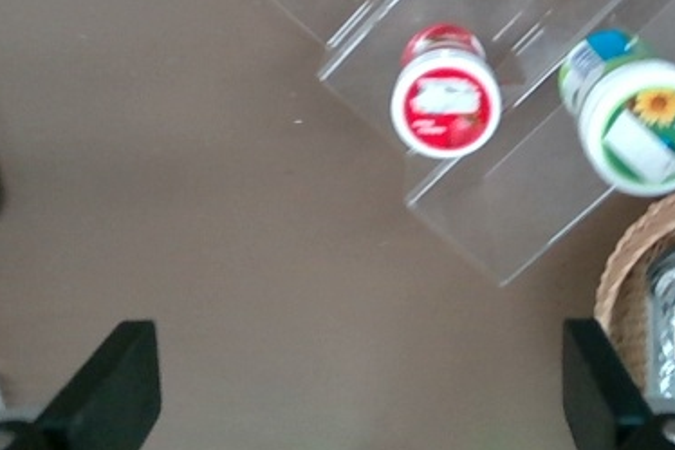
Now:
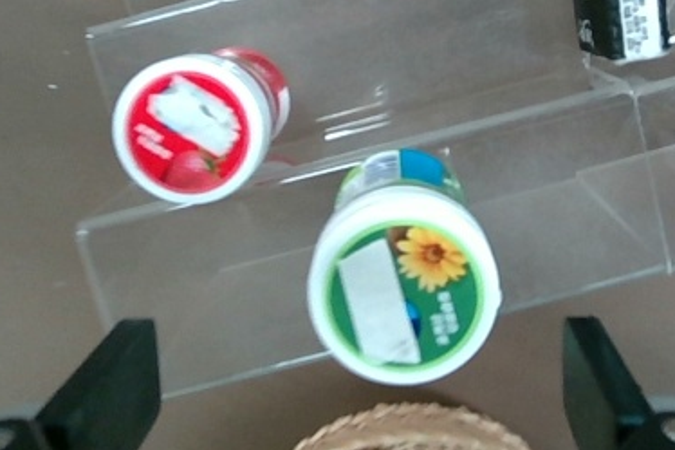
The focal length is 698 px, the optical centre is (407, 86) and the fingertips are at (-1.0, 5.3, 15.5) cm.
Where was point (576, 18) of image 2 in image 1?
out of view
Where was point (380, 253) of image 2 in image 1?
[626, 120]
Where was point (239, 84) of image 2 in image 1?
[459, 60]
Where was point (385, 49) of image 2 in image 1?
out of view
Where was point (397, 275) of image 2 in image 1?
[643, 127]
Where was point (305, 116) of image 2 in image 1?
[494, 46]
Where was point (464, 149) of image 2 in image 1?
[627, 10]
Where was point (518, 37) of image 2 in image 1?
out of view
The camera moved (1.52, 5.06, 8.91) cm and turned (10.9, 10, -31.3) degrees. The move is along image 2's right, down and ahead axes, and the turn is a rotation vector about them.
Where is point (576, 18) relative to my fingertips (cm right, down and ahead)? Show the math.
In image 1: out of view, so can't triangulate
Depth by eye ≈ 31.5 cm
Right of the camera = (x − centre x) × depth ÷ focal length = (576 − 407) × 31.5 ÷ 698 = 7.6 cm
Down from the camera = (y − centre y) × depth ÷ focal length = (18 − 86) × 31.5 ÷ 698 = -3.1 cm
From the fingertips = (right, down, depth) − fingertips = (7.6, -3.1, 31.5) − (-1.0, 5.3, 15.5) = (8.6, -8.4, 16.0) cm
If I closed now, would that point be between the fingertips? no
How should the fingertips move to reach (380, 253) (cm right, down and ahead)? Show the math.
In image 1: (626, 120)
Lens distortion: small
With the camera's turn undone = (626, 120) rotated by (-10.9, -10, 31.3) degrees = (425, 325)
Parallax in y = 325 − 253 = 72 px
Pixels from centre = 325 − 86 = 239 px
Depth = (focal length × move down − pixels from centre × move ahead) ÷ parallax = (698 × 5.06 − 239 × 8.91) ÷ 72 = (3531.88 − 2129.49) ÷ 72 = 1402.39 ÷ 72 = 19.5 cm
Right of the camera = (x − centre x) × depth ÷ focal length = (380 − 407) × 19.5 ÷ 698 = -0.8 cm
Down from the camera = (y − centre y) × depth ÷ focal length = (253 − 86) × 19.5 ÷ 698 = 4.7 cm
From the fingertips = (right, down, depth) − fingertips = (-0.8, 4.7, 19.5) − (-1.0, 5.3, 15.5) = (0.2, -0.6, 4.0) cm
If I closed now, would that point be between the fingertips? no
